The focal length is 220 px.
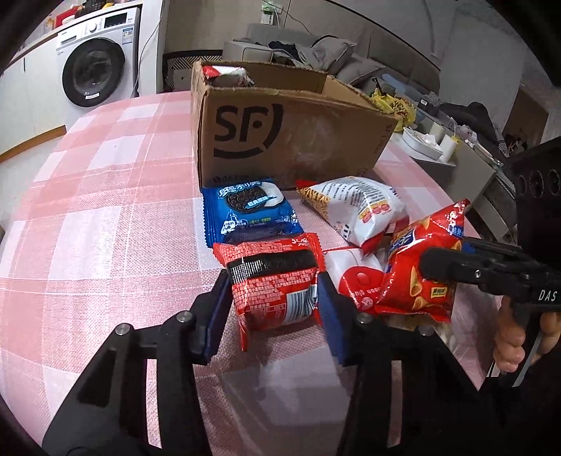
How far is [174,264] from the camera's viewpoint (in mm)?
178

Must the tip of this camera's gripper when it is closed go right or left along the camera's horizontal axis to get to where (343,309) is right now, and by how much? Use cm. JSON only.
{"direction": "right", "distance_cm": 2.8}

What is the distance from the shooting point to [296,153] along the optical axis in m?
0.237

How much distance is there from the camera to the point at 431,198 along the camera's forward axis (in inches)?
15.35

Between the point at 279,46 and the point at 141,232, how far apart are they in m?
2.399

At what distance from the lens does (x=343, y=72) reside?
2.001m

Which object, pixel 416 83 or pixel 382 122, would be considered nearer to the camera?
pixel 382 122

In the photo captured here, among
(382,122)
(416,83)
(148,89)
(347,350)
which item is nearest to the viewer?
(347,350)

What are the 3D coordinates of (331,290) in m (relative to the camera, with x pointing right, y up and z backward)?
(0.025, -0.032, -0.095)

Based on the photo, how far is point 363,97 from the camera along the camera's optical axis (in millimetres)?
305

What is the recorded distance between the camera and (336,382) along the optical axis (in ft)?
0.431

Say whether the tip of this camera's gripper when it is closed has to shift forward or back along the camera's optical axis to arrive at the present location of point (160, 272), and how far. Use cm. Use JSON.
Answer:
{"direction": "forward", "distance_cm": 3.9}

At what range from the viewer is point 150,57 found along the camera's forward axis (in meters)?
1.215

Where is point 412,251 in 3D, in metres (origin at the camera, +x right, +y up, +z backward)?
(0.092, -0.020, -0.124)

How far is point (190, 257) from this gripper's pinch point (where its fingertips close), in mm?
98

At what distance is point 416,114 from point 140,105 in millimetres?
1828

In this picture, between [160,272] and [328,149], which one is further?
[328,149]

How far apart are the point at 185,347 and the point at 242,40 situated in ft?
8.352

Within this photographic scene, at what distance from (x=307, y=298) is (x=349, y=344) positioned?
5.5cm

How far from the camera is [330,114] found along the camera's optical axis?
21.1cm

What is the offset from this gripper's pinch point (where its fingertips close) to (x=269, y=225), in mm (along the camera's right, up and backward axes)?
(-7, 31, -68)

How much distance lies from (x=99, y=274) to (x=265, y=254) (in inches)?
6.58

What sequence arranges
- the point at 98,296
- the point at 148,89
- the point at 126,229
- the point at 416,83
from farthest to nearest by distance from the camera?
the point at 416,83, the point at 148,89, the point at 126,229, the point at 98,296

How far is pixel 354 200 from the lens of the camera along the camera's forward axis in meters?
0.206

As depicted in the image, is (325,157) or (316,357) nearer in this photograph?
(316,357)

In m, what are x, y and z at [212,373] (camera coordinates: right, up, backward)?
(-0.047, -0.111, -0.124)

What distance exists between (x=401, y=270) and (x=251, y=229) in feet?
0.423
